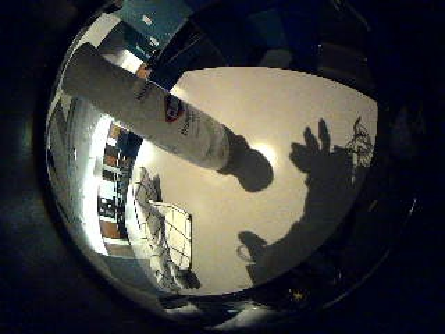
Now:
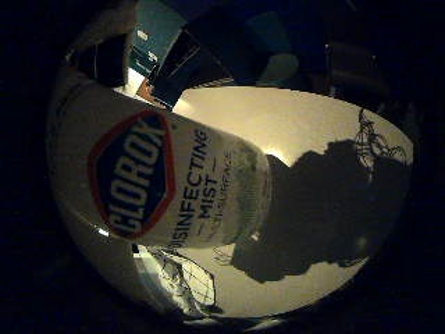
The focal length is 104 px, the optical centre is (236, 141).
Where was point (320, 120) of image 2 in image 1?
[275, 81]
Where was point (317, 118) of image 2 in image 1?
[273, 81]
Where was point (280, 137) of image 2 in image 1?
[249, 92]
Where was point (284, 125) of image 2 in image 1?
[252, 86]
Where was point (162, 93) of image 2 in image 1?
[159, 78]
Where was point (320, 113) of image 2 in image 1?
[276, 78]
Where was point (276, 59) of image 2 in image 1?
[271, 53]
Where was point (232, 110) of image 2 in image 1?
[222, 82]
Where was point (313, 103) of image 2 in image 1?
[273, 73]
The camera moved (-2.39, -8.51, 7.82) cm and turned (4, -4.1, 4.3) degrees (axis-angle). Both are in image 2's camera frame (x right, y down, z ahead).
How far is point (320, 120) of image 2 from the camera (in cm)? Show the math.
Match in image 1: (275, 81)
Lens distortion: too large to triangulate
Depth ≈ 10.8 cm
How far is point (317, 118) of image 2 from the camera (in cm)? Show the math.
Match in image 1: (273, 81)
Lens distortion: too large to triangulate
Depth ≈ 11.0 cm
